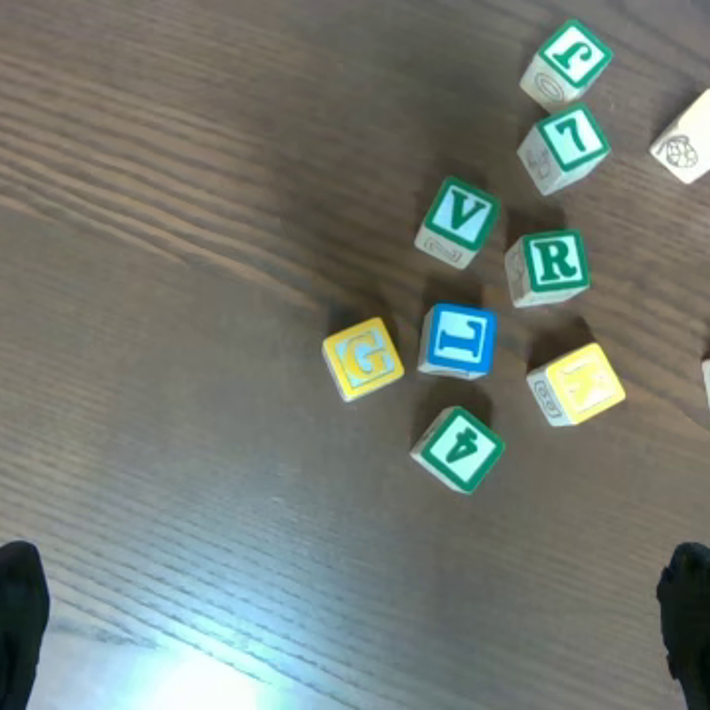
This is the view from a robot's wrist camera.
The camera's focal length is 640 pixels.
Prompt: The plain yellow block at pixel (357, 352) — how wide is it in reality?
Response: 3.1 cm

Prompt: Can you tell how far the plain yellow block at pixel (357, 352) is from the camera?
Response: 30.3 cm

